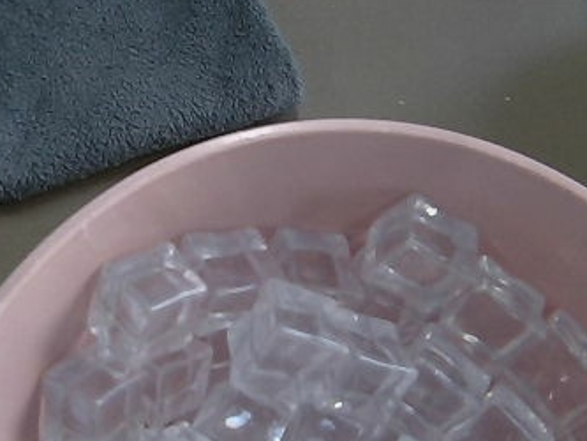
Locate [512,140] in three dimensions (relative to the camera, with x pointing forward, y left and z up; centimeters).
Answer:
(32.6, -8.5, 3.1)

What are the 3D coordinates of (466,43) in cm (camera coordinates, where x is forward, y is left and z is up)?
(34.0, -7.0, 7.2)

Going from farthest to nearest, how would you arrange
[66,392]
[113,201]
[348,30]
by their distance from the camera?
[348,30] → [66,392] → [113,201]

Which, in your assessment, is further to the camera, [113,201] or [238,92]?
[238,92]

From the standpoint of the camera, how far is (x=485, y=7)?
34.8 cm

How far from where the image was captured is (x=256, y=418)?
0.679 feet

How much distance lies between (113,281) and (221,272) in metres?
0.030

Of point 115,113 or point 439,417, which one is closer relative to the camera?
point 439,417

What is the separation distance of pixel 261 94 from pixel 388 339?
0.113 metres

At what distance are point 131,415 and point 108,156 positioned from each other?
10.5 centimetres

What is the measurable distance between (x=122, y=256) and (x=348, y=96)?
14.7 centimetres

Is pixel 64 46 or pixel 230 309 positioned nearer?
pixel 230 309

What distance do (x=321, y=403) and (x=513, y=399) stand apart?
0.170ft

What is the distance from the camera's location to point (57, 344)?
198mm

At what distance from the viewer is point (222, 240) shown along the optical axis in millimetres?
217

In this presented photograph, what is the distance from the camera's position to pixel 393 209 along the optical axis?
0.221 meters

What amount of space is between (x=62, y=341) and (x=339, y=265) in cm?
7.6

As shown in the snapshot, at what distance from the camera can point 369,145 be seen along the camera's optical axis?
7.99 inches

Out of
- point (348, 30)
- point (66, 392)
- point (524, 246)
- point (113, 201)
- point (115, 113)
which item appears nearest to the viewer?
point (113, 201)

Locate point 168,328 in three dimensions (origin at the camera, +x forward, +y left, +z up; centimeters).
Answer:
(20.6, 3.2, -2.8)

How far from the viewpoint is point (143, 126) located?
280mm

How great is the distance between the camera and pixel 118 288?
19.9cm

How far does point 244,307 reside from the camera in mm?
215
